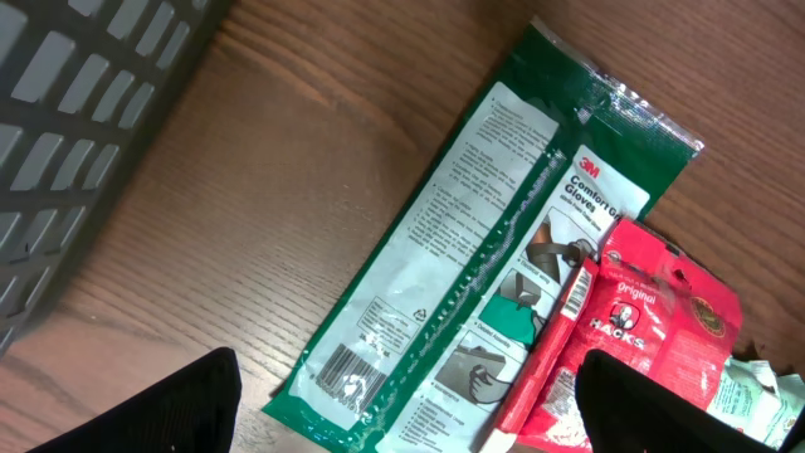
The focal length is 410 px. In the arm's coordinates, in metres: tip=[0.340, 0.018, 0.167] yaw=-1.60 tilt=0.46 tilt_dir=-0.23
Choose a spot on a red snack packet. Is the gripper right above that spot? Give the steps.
Red snack packet: at (660, 315)
Going straight down, the gripper lands at: (378, 278)
Error right in the image: about 0.171 m
Error up in the image: about -0.020 m
Image right, in the arm's axes = (cos(yaw), sin(yaw)) = (cos(-1.60), sin(-1.60)) = (-0.029, -1.000)
Image up, in the arm's axes = (-sin(yaw), cos(yaw)) = (1.000, -0.029)
Move = error right * image right + error up * image up = 0.171 * (-0.029, -1.000) + (-0.020) * (1.000, -0.029) = (-0.025, -0.170) m
Goal = tip + move = (0.340, 0.018) + (-0.025, -0.170) = (0.315, -0.152) m
Distance to move = sqrt((-0.025)^2 + (-0.170)^2) = 0.172 m
Lined up (within 0.02 m)? 0.172 >= 0.02, so no
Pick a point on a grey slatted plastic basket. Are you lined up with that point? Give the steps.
Grey slatted plastic basket: at (98, 55)
Going straight down, the gripper lands at: (378, 278)
Error right in the image: about -0.115 m
Error up in the image: about 0.100 m
Image right, in the arm's axes = (cos(yaw), sin(yaw)) = (cos(-1.60), sin(-1.60)) = (-0.029, -1.000)
Image up, in the arm's axes = (-sin(yaw), cos(yaw)) = (1.000, -0.029)
Move = error right * image right + error up * image up = -0.115 * (-0.029, -1.000) + 0.100 * (1.000, -0.029) = (0.103, 0.112) m
Goal = tip + move = (0.340, 0.018) + (0.103, 0.112) = (0.443, 0.130) m
Distance to move = sqrt(0.103^2 + 0.112^2) = 0.152 m
Lined up (within 0.02 m)? 0.152 >= 0.02, so no
